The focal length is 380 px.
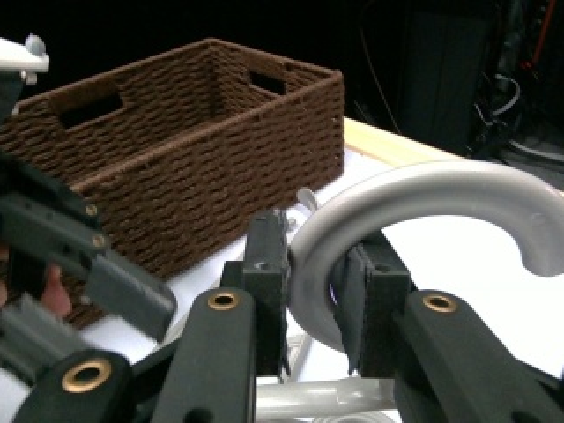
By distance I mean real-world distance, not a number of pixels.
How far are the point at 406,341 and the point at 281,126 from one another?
310mm

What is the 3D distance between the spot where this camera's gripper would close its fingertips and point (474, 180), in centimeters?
5.0

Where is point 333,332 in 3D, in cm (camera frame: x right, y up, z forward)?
(1.4, -3.2, 10.2)

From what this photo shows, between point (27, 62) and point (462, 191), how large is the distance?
7.04 inches

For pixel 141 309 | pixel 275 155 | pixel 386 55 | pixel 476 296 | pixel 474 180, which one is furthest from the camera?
pixel 386 55

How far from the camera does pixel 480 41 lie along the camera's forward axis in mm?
1162

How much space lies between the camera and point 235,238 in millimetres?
380

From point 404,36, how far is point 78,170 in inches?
46.57

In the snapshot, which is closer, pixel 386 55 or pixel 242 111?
pixel 242 111

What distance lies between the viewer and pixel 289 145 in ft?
1.244

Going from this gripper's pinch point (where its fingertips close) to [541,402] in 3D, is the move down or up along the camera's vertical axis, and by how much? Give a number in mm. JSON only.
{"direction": "down", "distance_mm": 18}

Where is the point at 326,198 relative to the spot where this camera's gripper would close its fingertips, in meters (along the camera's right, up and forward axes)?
(0.044, 0.021, 0.312)

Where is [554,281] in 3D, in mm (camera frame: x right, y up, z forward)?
(216, -55, 309)

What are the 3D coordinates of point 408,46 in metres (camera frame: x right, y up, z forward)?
(0.430, 0.564, 1.316)

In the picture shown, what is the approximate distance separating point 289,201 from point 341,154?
0.274 ft

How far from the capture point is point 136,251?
12.38 inches

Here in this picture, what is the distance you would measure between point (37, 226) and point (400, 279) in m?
0.155

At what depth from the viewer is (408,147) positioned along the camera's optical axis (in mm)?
519

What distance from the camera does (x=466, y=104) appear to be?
4.250ft

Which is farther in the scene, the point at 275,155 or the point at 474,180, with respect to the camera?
the point at 275,155

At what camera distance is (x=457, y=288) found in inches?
12.37

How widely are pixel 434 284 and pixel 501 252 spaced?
2.80 inches

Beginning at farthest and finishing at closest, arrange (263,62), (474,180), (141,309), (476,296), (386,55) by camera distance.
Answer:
(386,55), (263,62), (476,296), (141,309), (474,180)

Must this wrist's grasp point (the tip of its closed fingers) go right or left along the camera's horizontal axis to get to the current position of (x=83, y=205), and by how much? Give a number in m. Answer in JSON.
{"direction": "left", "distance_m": 0.100}

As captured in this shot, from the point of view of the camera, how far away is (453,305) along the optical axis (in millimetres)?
71

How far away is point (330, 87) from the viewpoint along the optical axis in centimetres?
38.2

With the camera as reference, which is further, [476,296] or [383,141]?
[383,141]
